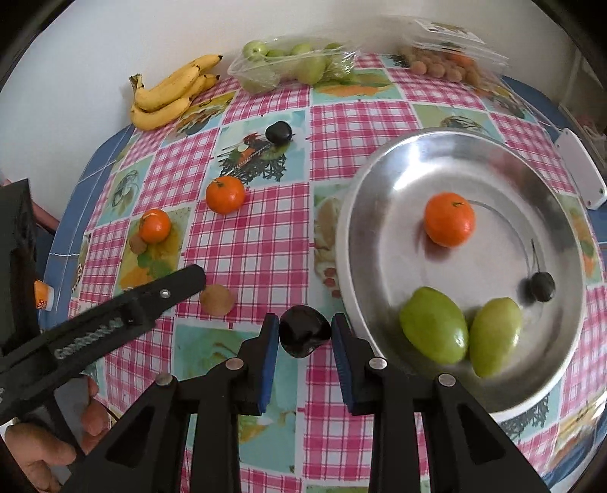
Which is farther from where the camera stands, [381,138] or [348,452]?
[381,138]

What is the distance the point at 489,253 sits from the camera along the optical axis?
0.147 meters

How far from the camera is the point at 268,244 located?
19.2cm

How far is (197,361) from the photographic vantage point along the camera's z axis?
0.169 m

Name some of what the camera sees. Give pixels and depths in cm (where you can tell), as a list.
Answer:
- steel plate [360, 227]: 15.6 cm
- dark plum [303, 331]: 12.0 cm
- dark cherry [542, 286]
- tangerine [449, 219]: 13.3 cm

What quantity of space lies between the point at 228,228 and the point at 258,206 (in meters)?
0.035

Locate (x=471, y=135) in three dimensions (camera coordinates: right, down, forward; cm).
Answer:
(15.6, -11.6, 14.9)

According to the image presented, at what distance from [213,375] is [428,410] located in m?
0.079

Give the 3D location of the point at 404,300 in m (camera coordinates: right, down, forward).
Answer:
(0.072, 0.029, 0.152)

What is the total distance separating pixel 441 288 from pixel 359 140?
0.163 metres

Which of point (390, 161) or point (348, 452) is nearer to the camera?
point (348, 452)

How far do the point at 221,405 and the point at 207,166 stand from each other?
0.262 m

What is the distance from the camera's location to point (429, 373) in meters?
0.126

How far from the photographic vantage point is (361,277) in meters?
0.146

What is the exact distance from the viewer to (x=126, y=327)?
2.88 inches

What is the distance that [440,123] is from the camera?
0.652ft

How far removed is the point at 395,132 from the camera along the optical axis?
206 millimetres
